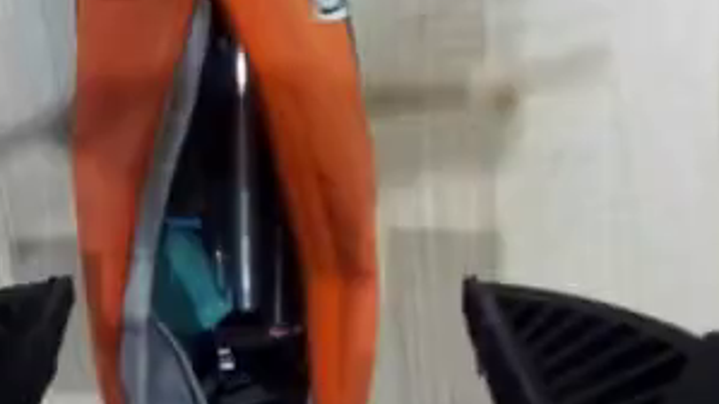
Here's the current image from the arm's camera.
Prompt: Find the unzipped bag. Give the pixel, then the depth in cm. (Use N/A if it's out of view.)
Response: (x=212, y=140), 29 centimeters

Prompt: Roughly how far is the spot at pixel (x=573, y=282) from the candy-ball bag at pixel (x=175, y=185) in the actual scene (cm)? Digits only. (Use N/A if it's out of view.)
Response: N/A

